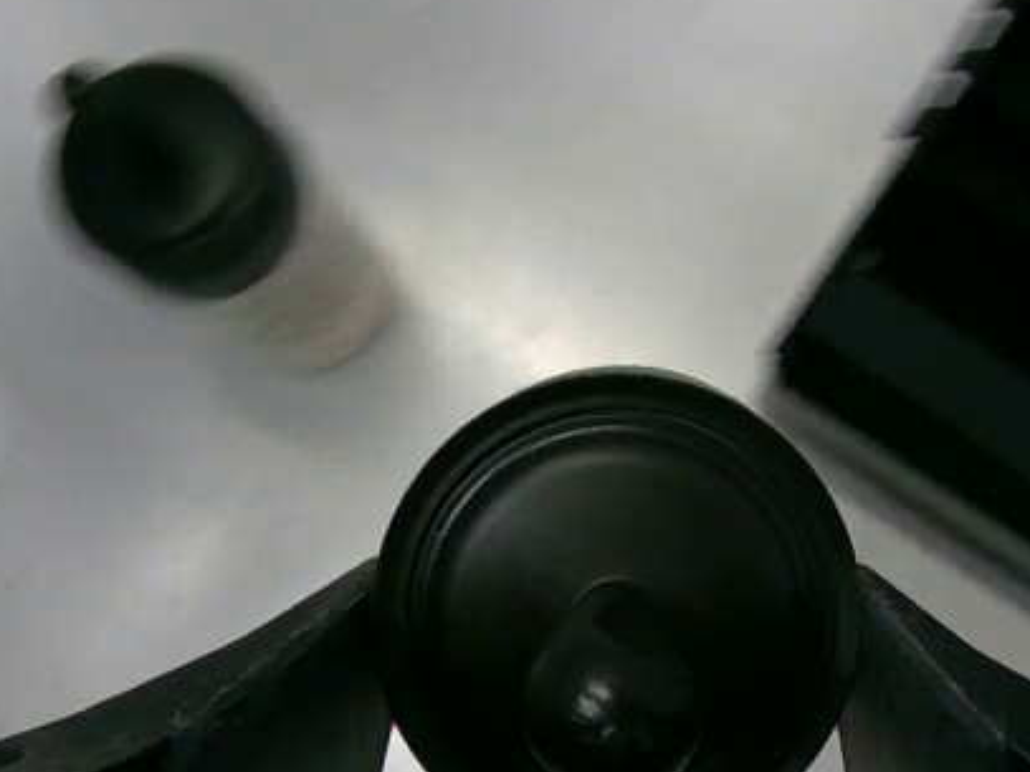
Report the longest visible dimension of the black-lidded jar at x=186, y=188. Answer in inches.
4.6 in or so.
